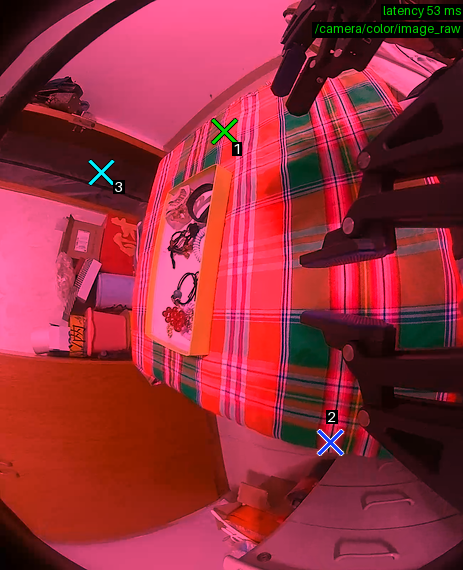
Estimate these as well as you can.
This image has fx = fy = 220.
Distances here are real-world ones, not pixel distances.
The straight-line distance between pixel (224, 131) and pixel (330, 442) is 20 in.
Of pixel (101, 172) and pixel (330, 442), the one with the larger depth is pixel (101, 172).
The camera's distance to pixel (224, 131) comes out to 14 in.
